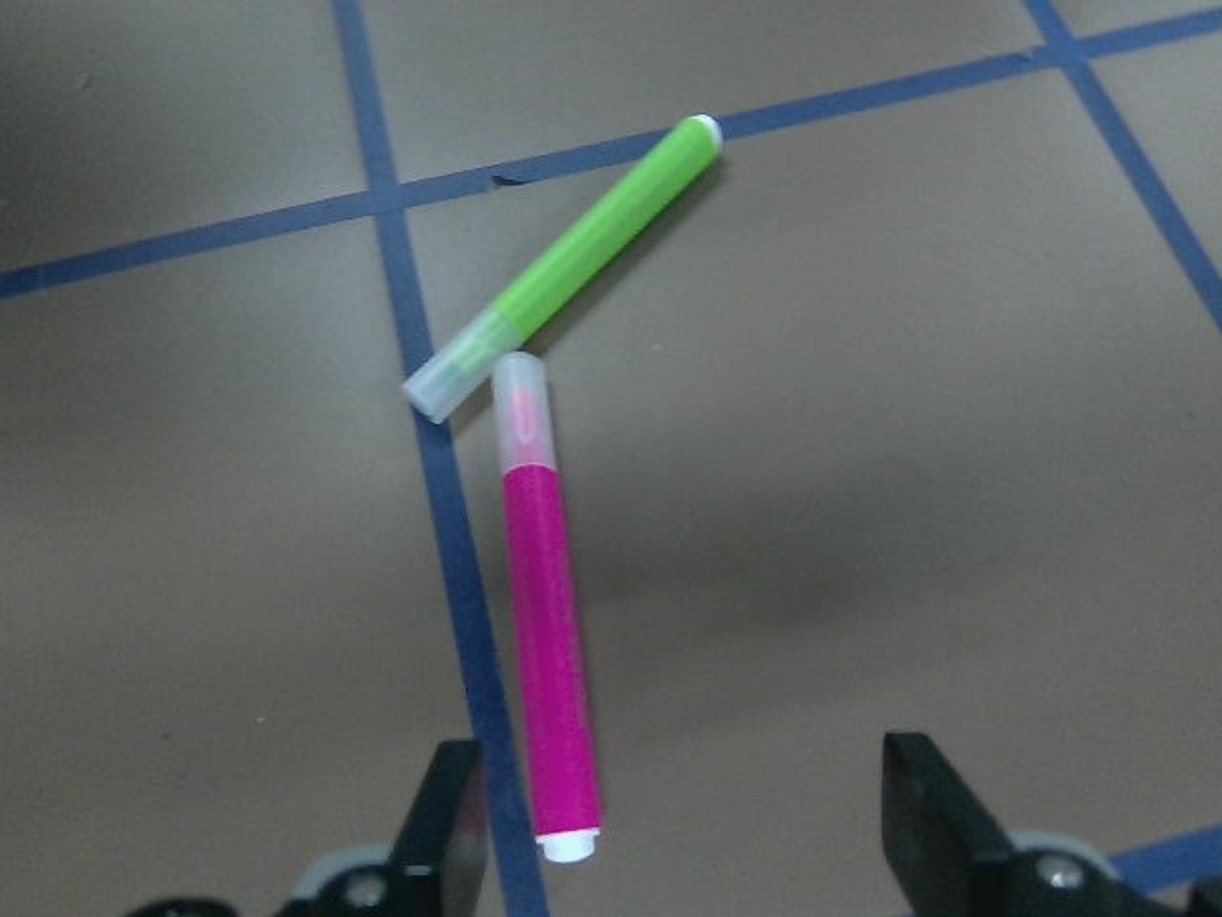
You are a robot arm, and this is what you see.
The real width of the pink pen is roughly 0.015 m.
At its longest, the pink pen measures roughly 0.135 m.
